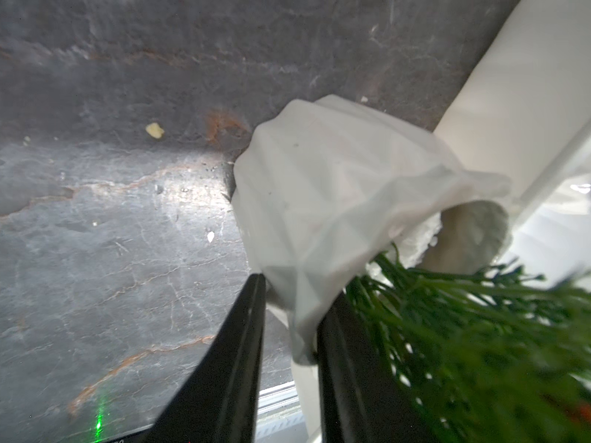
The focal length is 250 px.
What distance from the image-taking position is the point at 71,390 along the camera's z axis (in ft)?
0.540

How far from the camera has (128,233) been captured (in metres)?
0.122

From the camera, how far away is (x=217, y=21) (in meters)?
0.093

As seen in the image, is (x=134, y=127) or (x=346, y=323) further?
(x=134, y=127)

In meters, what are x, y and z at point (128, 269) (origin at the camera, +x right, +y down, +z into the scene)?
(-0.095, 0.025, 0.133)

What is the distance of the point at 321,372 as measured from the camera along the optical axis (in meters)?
0.078

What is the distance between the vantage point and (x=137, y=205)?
11.6cm

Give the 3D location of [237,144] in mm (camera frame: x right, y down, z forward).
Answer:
(-29, -36, 121)

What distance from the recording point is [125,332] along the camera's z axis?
0.156 meters

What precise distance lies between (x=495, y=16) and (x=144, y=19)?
0.612ft

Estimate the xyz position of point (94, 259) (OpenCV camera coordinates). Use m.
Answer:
(-0.106, 0.019, 0.121)

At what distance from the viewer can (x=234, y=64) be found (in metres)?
0.102

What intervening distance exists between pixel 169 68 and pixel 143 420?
275 millimetres

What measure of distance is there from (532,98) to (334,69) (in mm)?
99

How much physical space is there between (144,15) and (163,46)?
0.010m

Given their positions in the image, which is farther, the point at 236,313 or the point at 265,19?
the point at 265,19

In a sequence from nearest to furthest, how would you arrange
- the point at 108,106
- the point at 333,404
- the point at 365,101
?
the point at 333,404, the point at 108,106, the point at 365,101

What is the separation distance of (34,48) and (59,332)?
0.467ft

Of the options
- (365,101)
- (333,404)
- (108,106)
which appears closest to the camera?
(333,404)

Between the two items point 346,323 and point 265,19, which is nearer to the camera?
point 346,323

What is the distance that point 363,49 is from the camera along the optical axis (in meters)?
0.125

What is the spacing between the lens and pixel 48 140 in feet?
0.290

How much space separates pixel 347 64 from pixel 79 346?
8.72 inches
